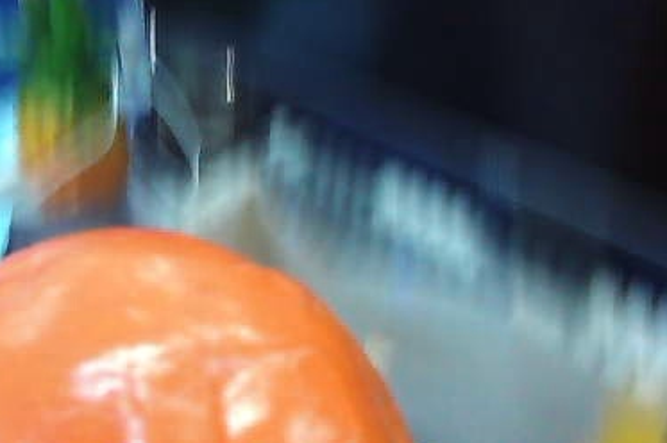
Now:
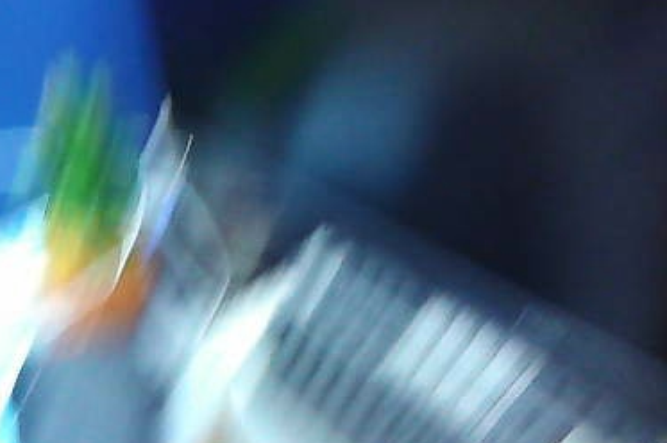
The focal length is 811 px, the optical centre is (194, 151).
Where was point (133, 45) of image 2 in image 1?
out of view
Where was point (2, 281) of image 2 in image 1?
out of view
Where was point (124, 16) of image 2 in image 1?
out of view
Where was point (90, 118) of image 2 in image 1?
out of view
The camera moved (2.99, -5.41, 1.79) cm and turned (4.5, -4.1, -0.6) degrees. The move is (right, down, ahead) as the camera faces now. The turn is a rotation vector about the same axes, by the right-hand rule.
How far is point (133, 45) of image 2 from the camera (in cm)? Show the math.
In image 1: out of view, so can't triangulate
Depth ~ 81.7 cm
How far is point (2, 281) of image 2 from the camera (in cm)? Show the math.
In image 1: out of view, so can't triangulate
Depth ~ 78.3 cm
